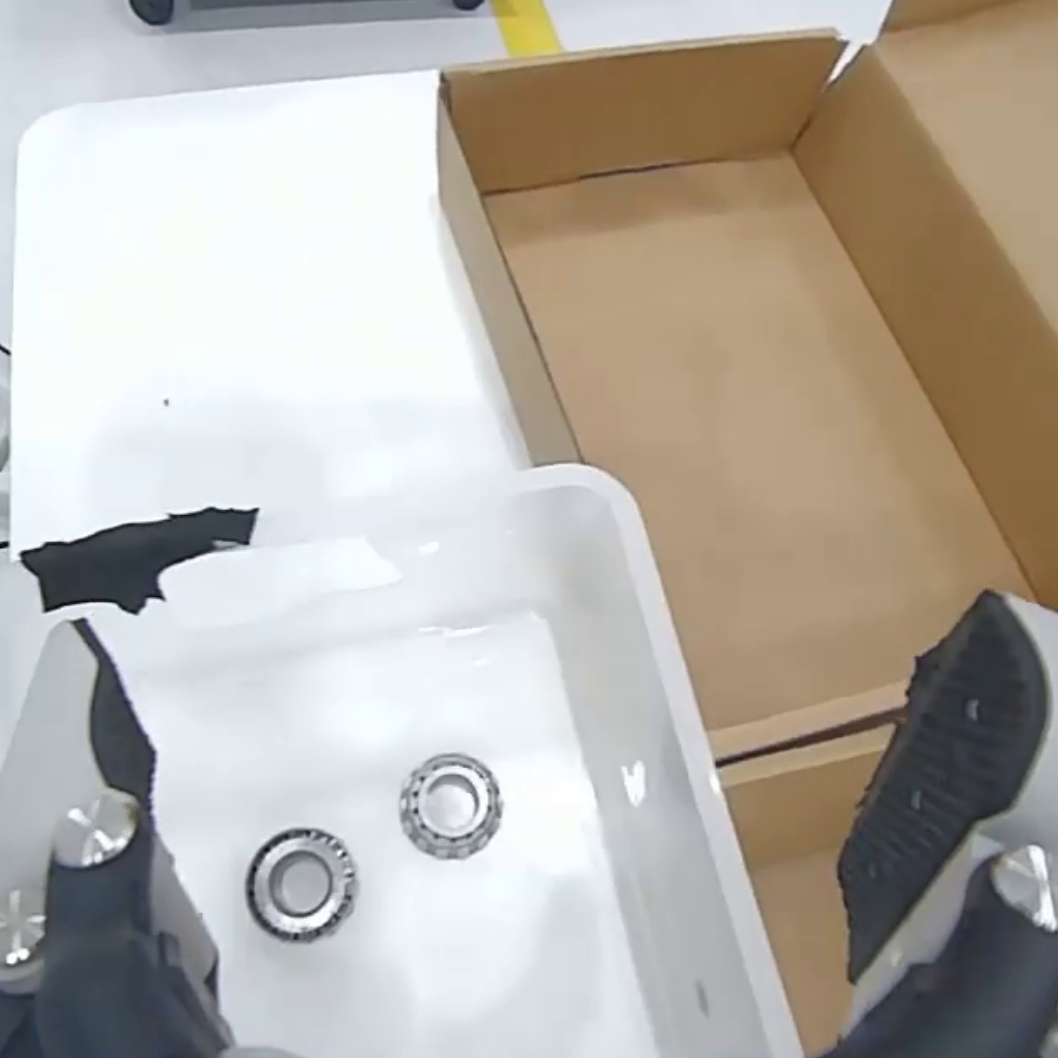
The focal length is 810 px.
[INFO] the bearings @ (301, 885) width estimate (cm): 3.7
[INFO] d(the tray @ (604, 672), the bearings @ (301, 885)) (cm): 13.0
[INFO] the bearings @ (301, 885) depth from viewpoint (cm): 28.2
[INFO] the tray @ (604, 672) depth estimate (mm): 288
